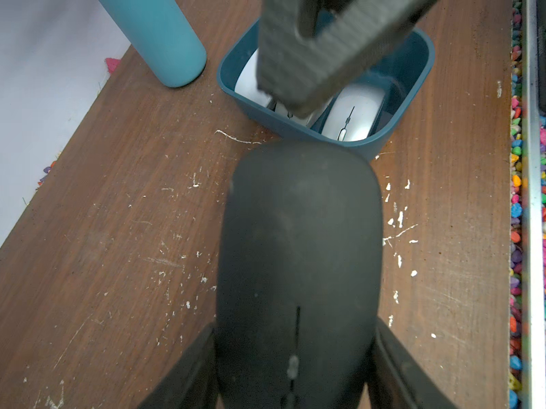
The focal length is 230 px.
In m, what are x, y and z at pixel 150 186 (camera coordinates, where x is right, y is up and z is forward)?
(-0.187, 0.025, 0.364)

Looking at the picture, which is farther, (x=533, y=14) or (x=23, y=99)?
(x=23, y=99)

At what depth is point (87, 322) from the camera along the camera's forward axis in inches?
12.34

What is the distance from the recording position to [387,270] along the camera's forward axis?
0.229m

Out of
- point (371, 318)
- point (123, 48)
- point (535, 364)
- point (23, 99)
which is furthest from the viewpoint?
point (123, 48)

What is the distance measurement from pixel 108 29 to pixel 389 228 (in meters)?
0.675

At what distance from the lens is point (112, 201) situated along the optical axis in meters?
0.377

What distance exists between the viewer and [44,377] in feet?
0.998

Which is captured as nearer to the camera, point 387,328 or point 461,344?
point 387,328

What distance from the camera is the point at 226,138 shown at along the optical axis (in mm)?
353

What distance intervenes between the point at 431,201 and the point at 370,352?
0.221 m

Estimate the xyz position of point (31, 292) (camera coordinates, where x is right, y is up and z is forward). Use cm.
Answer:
(-35.3, -12.1, 36.1)

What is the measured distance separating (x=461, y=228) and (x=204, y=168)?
32.4 cm

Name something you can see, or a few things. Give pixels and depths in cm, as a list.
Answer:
- silver mouse (353, 113): 27.1 cm

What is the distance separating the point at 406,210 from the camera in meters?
0.243

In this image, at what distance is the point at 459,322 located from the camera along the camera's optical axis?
0.650ft

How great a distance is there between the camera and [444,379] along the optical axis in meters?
0.189

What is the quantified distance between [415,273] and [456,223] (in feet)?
0.215
